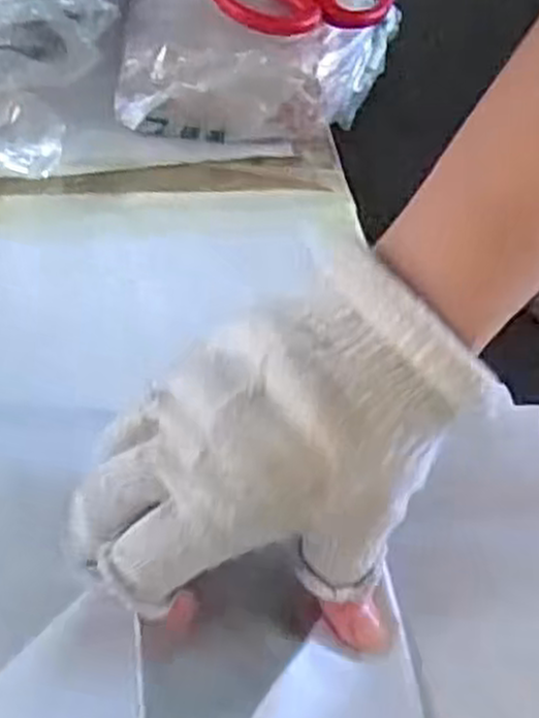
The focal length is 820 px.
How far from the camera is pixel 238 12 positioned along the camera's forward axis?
434 millimetres

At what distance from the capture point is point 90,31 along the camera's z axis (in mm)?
443

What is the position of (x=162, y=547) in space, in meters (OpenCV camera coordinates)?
(-0.035, 0.061, 0.261)

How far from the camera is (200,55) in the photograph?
0.434 m

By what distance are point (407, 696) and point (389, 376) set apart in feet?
0.397

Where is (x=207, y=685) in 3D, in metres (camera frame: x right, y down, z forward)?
(-0.023, 0.119, 0.290)

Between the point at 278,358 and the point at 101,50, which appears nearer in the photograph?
the point at 278,358

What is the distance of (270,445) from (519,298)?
9.6 centimetres

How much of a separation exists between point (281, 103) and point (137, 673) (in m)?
0.312

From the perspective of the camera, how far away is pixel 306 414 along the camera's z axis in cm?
25.6

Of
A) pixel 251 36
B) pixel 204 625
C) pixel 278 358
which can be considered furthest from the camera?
pixel 251 36

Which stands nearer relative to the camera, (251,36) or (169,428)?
(169,428)

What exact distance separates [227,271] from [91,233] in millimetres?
74

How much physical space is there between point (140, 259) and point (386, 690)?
0.246 m

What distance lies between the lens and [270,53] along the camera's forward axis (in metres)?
0.443

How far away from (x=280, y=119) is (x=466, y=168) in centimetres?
20.7

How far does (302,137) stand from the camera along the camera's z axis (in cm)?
48.7

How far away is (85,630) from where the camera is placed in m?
0.288

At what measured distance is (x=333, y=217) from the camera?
46.0 centimetres

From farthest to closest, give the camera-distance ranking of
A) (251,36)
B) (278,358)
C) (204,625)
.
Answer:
(251,36)
(204,625)
(278,358)

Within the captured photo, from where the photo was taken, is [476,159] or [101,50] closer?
[476,159]

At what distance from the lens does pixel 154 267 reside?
428 mm

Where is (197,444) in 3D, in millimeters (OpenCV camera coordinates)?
(-23, 28, 264)
